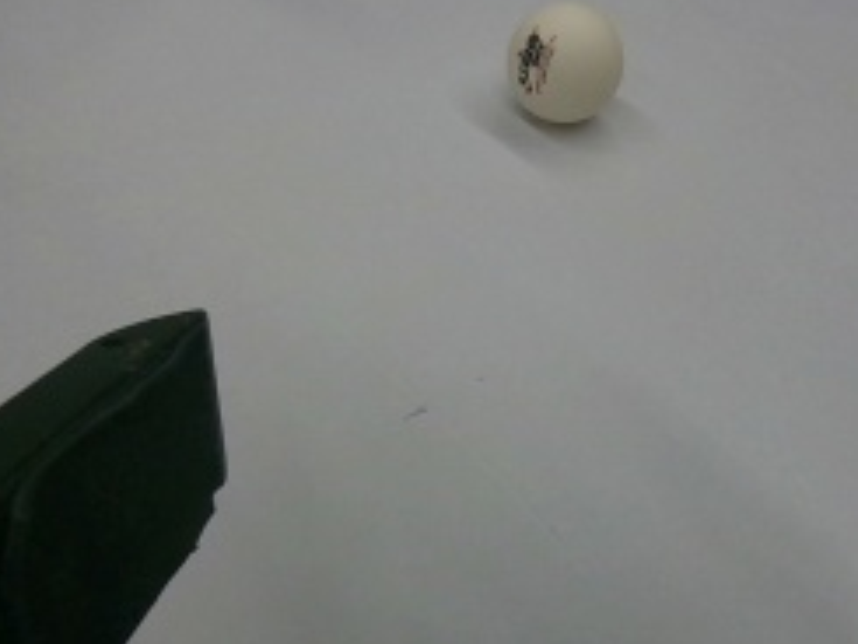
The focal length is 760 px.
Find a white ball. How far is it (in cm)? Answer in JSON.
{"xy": [565, 57], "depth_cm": 24.3}
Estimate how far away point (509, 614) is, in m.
0.152
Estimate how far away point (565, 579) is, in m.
0.159
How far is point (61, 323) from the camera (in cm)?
18.1
